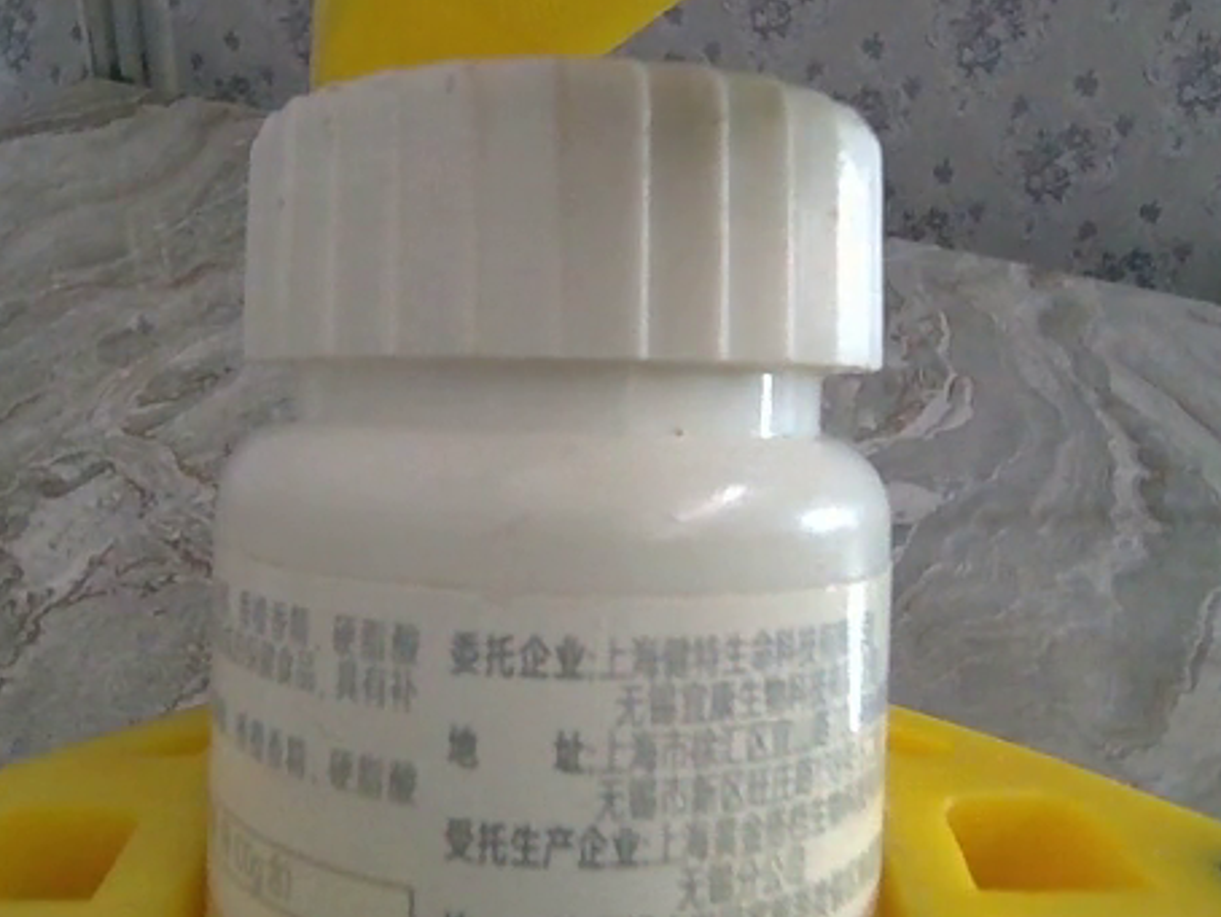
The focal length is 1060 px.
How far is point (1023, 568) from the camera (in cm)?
36.8
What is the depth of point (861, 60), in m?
0.601
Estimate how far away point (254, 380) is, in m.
0.419
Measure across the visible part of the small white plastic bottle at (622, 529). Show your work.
Actual span ≈ 3.8 cm
Opposite edges: (216, 529), (888, 529)
Span in pixels = 888 − 216 = 672 px
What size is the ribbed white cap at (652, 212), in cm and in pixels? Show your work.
Actual span ≈ 3.7 cm
Opposite edges: (250, 206), (879, 216)
Span in pixels = √((879 − 250)² + (216 − 206)²) = 629 px
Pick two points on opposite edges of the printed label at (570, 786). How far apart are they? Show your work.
Actual span ≈ 3.7 cm
Opposite edges: (215, 779), (881, 793)
Span in pixels = √((881 − 215)² + (793 − 779)²) = 666 px
